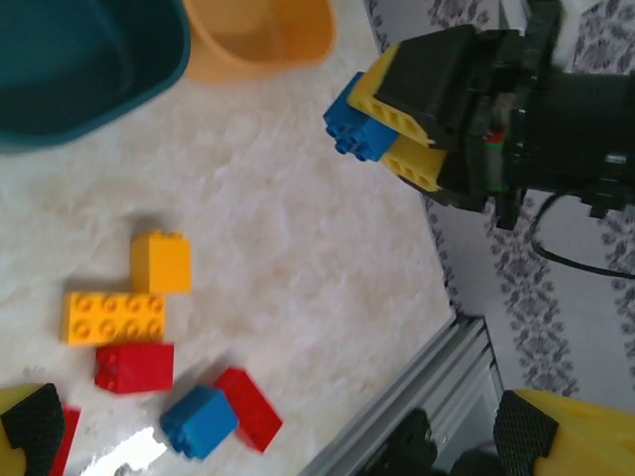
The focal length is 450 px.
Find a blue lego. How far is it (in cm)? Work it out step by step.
Pixel: (198, 423)
Edges: (172, 446), (226, 401)
Size in pixels = √((226 − 172)² + (446 − 401)²) = 70 px
Actual size ≈ 4.7 cm
Distance from the camera = focal length × actual size ÷ size in pixels = 450 × 4.7 ÷ 70 = 30.2 cm
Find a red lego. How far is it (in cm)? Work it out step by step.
Pixel: (261, 423)
Edges: (221, 375), (270, 441)
Size in pixels = √((270 − 221)² + (441 − 375)²) = 82 px
Actual size ≈ 6.7 cm
Distance from the camera = focal length × actual size ÷ size in pixels = 450 × 6.7 ÷ 82 = 36.8 cm
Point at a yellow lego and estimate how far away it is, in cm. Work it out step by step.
Pixel: (95, 319)
Edges: (62, 318), (163, 318)
Size in pixels = 163 − 62 = 101 px
Actual size ≈ 6.4 cm
Distance from the camera = focal length × actual size ÷ size in pixels = 450 × 6.4 ÷ 101 = 28.5 cm
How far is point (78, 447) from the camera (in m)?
0.28
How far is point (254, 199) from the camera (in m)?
0.40
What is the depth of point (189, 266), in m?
0.31
